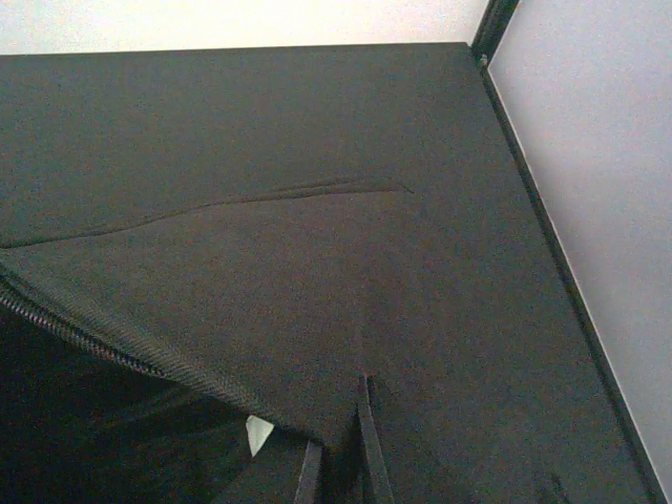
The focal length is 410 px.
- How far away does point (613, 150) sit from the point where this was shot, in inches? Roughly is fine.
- approx. 17 in
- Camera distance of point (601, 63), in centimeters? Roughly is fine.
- approx. 44 cm
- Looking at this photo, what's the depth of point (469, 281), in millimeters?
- approx. 435 mm
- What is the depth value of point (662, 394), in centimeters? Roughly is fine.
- approx. 40 cm
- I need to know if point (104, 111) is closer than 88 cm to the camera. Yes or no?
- yes
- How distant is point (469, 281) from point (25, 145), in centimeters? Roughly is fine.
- approx. 54 cm
